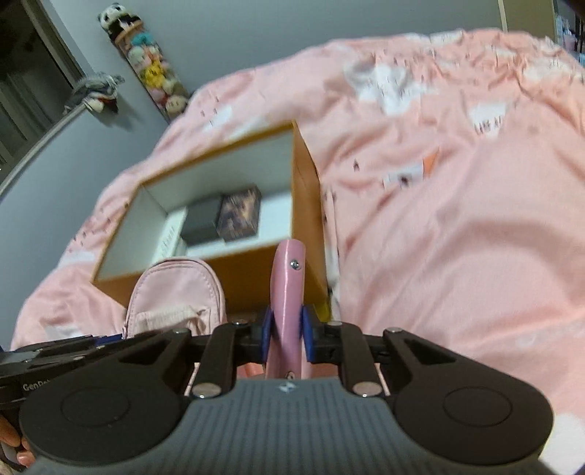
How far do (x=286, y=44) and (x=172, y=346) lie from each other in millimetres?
2065

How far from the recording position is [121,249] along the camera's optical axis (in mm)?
370

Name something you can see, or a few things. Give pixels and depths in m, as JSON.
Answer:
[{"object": "pink patterned duvet", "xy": [457, 219], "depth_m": 0.183}]

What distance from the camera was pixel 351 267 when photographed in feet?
0.910

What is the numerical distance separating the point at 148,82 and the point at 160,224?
1869 mm

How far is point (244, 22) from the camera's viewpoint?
1.421 metres

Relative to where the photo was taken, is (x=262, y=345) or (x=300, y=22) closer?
(x=262, y=345)

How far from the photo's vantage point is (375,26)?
1321 millimetres

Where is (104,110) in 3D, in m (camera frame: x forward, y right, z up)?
(1.369, -1.233, 0.913)

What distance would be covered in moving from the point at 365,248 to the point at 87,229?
711mm

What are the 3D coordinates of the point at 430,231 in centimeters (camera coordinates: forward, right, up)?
(20.5, 11.8, 1.3)

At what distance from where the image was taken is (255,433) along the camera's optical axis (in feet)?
0.136

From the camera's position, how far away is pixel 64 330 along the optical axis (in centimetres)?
33.2

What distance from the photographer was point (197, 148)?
1.945ft

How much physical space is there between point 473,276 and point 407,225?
0.083 meters

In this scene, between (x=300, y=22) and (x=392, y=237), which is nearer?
(x=392, y=237)

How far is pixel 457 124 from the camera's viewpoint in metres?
0.360

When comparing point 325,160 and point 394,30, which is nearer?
point 325,160
